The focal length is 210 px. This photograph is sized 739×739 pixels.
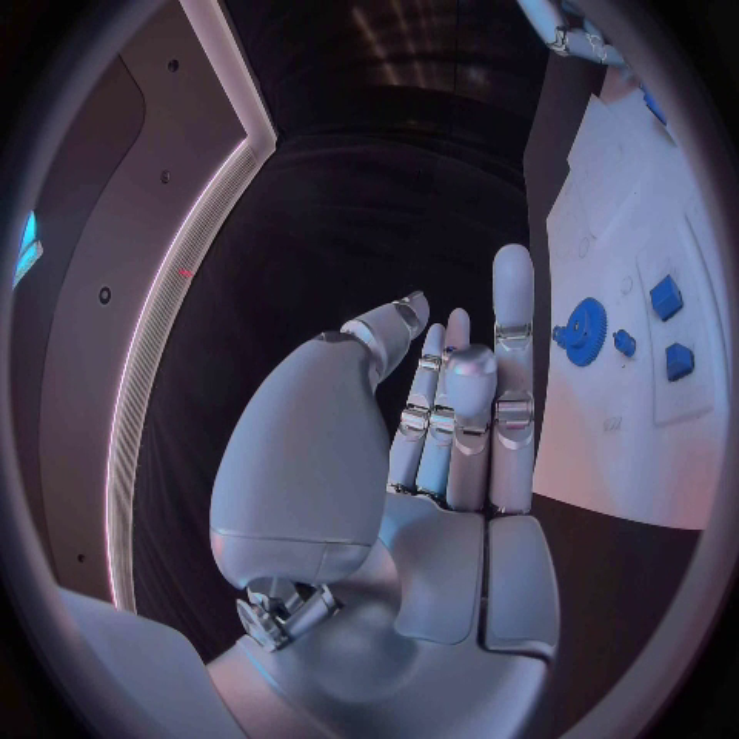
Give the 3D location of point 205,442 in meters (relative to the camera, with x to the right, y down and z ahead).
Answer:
(-0.701, 0.239, 0.700)

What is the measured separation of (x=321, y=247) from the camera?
752mm

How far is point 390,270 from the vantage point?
0.662m

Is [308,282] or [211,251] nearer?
[308,282]

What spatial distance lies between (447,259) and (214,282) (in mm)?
1106

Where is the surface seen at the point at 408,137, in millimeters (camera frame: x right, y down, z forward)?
(185, -959, 813)

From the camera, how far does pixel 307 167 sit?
0.917m

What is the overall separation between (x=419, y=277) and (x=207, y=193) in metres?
1.318

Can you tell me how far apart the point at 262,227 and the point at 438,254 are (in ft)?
2.786

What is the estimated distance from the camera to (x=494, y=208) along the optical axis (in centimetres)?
62.7

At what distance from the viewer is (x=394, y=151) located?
802 mm

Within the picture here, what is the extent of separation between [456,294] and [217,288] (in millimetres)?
1083

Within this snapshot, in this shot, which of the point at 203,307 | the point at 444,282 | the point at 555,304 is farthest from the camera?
the point at 203,307

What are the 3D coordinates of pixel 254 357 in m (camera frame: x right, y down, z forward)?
(-0.441, -0.041, 0.716)

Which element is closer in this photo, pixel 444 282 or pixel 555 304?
pixel 555 304

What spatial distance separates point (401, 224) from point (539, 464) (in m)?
0.724

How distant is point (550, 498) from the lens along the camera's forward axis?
17.6 centimetres

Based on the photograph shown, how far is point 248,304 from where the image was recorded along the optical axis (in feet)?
2.564

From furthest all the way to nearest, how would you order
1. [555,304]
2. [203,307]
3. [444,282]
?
1. [203,307]
2. [444,282]
3. [555,304]

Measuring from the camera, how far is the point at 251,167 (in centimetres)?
101.0

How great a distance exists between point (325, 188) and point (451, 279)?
2.270 feet

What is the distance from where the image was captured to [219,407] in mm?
715

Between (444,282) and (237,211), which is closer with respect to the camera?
(444,282)
